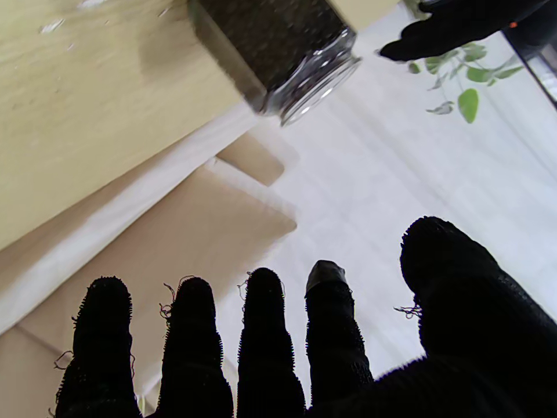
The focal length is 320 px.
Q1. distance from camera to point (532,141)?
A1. 99.0 cm.

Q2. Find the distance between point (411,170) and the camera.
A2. 77.1 cm.

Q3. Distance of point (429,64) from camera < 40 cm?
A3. No.

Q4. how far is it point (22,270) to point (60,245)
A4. 6.4 cm.

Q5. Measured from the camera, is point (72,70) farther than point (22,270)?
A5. No.

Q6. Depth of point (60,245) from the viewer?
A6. 49.1 cm.

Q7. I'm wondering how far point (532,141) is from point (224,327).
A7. 105.2 cm.

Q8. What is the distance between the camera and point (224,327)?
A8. 52.8 cm.

